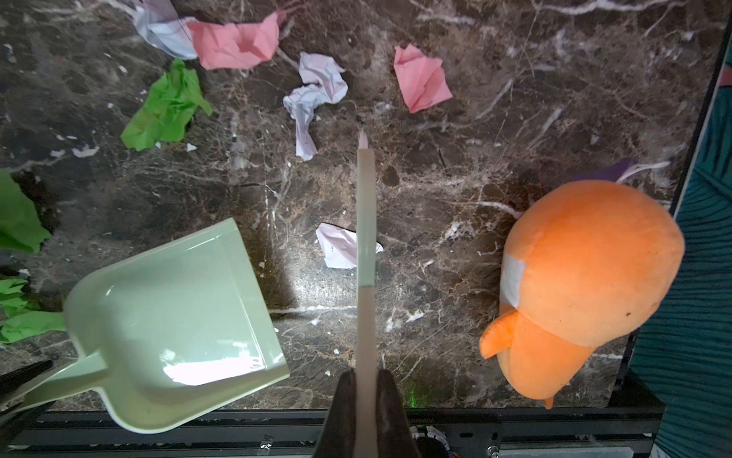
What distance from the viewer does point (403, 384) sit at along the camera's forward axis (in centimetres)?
28.7

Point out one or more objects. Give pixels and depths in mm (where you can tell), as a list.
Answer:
- paper scraps (317,91): 200 mm
- dustpan (166,317): 215 mm
- brush (365,221)
- table (435,190): 241 mm
- orange plush fish (586,278): 168 mm

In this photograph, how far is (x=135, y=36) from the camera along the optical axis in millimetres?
200

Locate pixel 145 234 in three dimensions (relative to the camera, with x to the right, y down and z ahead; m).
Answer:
(-0.198, -0.003, 0.233)

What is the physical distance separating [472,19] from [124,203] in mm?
332

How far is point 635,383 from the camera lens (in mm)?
342

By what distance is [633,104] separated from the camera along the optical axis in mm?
235

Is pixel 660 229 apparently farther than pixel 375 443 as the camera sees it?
Yes

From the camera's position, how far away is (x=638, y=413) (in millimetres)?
319

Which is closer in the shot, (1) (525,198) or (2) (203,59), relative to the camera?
(2) (203,59)

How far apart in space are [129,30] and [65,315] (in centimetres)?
20.0

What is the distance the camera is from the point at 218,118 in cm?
21.6

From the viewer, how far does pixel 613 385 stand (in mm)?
306

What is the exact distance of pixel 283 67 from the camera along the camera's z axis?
8.31 inches

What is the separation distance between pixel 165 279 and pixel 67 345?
0.505 ft

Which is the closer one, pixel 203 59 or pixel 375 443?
pixel 375 443

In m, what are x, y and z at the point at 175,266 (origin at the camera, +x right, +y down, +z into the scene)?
(-0.152, 0.022, 0.207)

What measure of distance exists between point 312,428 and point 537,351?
24.6cm
